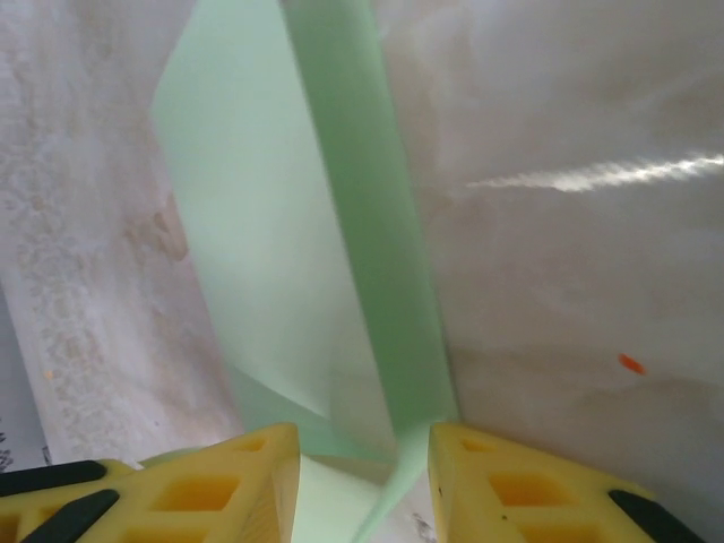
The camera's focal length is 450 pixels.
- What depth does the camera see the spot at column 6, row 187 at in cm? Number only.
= 36.3
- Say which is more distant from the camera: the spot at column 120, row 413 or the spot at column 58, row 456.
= spot at column 58, row 456
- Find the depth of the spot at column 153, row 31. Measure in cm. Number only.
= 14.5
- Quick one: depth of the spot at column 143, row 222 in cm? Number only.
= 18.4
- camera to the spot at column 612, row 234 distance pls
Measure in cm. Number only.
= 6.6
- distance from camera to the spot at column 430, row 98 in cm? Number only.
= 8.2
